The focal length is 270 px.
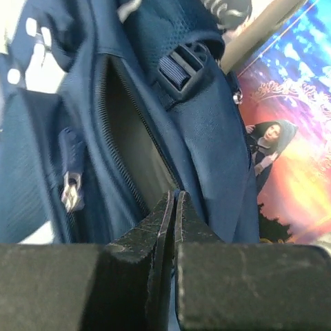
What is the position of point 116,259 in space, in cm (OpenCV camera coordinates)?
(-0.7, 1.4, 4.0)

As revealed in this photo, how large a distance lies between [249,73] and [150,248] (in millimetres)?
192

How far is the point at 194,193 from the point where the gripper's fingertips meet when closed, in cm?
1.5

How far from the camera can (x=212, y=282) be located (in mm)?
31

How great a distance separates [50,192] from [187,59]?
108 millimetres

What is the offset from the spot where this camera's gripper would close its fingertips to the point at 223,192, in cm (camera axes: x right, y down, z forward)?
(2.9, -0.1, 1.8)

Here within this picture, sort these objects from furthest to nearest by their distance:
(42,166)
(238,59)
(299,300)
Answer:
1. (238,59)
2. (42,166)
3. (299,300)

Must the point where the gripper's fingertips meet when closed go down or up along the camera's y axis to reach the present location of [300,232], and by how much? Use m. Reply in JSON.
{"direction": "down", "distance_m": 0.029}

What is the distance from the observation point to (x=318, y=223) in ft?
0.581

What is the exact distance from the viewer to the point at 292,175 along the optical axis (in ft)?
0.632

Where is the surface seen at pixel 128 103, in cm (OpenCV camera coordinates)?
(-2.2, -3.7, 16.5)

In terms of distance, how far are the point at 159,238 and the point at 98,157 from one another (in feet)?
0.271

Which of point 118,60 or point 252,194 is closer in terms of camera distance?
point 118,60

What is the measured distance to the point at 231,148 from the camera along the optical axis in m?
0.169

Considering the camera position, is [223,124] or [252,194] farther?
[252,194]

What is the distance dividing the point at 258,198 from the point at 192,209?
11.3 cm

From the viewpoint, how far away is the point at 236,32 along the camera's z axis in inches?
9.07

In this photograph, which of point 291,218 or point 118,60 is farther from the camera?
point 291,218

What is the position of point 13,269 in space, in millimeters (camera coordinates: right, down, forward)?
(-18, 12, 34)

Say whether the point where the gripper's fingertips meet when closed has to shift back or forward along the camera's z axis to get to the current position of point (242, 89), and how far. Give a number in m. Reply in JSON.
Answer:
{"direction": "forward", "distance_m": 0.073}

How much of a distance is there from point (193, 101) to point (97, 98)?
5.6 cm

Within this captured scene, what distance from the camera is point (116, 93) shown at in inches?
6.47

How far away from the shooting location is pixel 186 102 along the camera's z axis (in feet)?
0.539

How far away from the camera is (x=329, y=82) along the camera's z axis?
184 millimetres

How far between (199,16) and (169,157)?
3.52 inches

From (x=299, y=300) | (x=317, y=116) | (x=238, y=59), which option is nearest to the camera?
(x=299, y=300)

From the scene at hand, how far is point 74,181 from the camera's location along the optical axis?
15.5 centimetres
